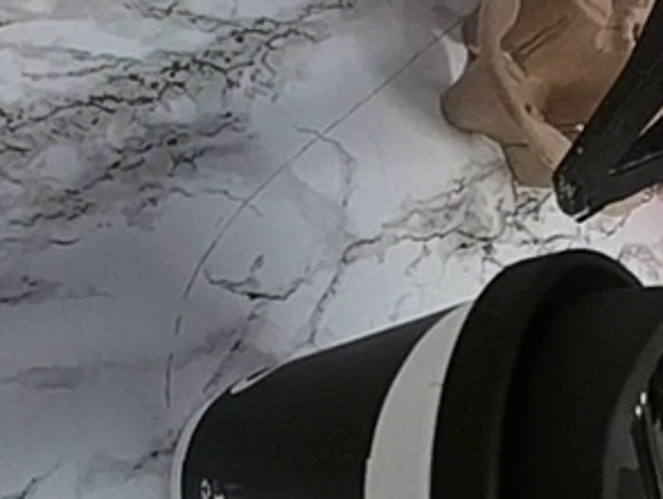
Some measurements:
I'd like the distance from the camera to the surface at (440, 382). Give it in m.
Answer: ~0.103m
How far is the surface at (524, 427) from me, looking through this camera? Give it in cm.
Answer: ~9.9cm
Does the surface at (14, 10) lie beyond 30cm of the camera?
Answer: no
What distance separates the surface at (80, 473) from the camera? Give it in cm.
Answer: ~17.6cm
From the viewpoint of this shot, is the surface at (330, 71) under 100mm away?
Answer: no
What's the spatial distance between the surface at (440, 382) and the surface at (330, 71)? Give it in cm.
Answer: ~17.3cm
